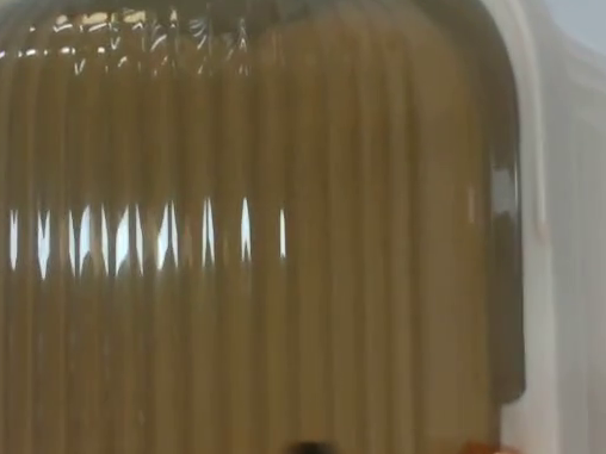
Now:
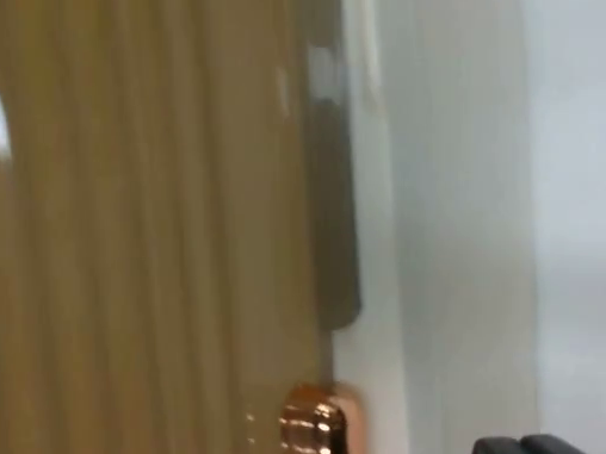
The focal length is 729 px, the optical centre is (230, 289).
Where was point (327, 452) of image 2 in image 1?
out of view
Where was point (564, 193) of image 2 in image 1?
out of view
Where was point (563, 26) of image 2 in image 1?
out of view
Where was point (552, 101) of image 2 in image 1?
out of view
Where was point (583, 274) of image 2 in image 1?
out of view
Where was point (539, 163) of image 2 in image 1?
out of view
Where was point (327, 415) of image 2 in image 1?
out of view
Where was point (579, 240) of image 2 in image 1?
out of view
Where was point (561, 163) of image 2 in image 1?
out of view
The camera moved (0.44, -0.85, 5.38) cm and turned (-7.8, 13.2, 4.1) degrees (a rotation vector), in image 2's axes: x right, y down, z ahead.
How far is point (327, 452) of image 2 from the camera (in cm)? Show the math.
Same point in image 1: out of view, so can't triangulate
Depth by eye ≈ 13.9 cm
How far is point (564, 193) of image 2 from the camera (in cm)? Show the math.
Same point in image 1: out of view, so can't triangulate
Depth by eye ≈ 23.3 cm
